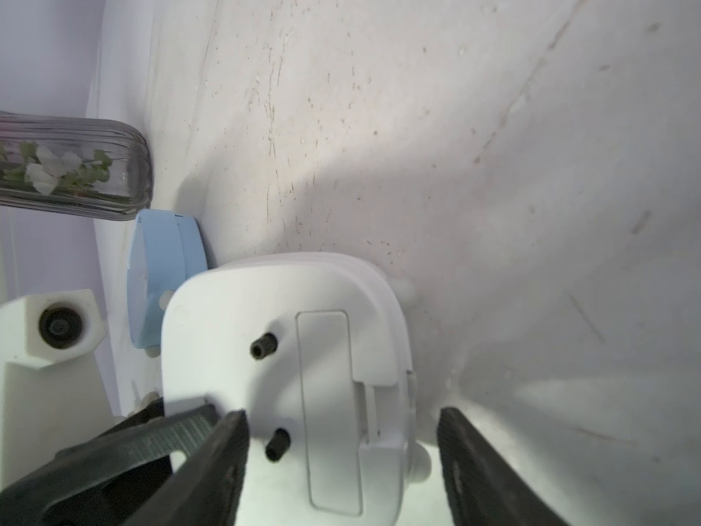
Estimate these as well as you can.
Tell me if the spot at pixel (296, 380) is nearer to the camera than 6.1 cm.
no
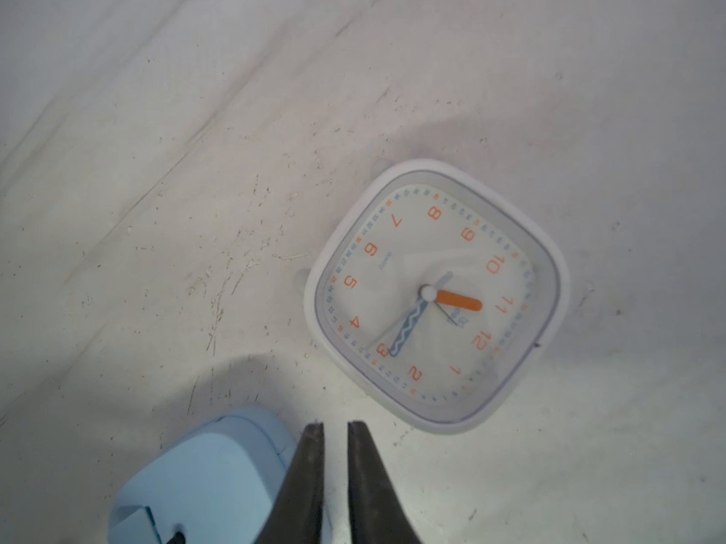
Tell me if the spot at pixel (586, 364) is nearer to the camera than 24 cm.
yes
